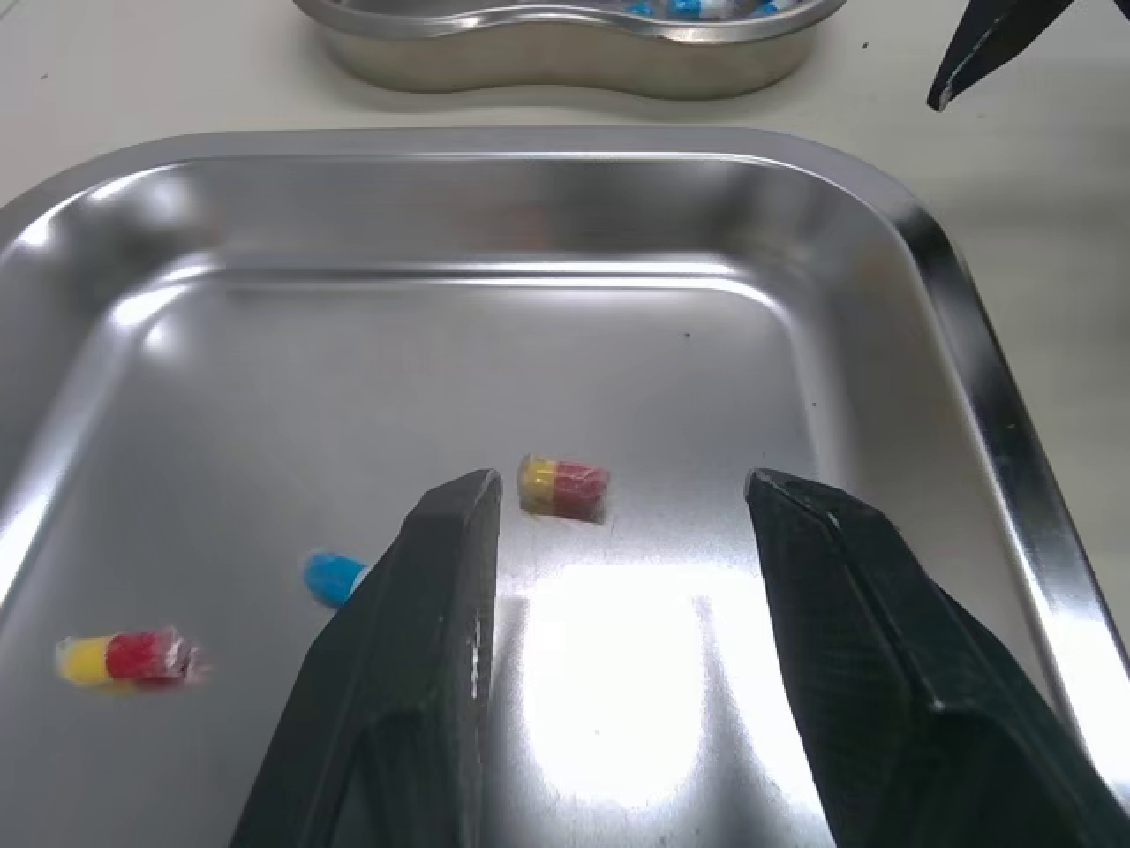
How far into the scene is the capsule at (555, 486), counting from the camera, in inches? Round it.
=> 5 in
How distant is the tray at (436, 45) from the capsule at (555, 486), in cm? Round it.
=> 14 cm
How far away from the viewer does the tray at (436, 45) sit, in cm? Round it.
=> 20 cm
